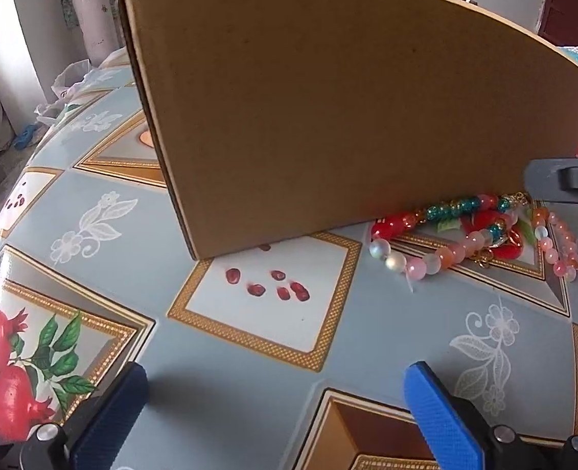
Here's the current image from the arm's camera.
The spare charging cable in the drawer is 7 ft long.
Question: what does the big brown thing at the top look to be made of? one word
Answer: cardboard

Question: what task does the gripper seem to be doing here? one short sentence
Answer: It seems to be reaching toward the beaded jewelry, maybe to pick it up.

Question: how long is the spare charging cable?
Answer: 7 ft

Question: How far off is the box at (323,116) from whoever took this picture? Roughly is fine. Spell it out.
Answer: One hundred millimetres

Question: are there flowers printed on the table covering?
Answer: yes, white ones

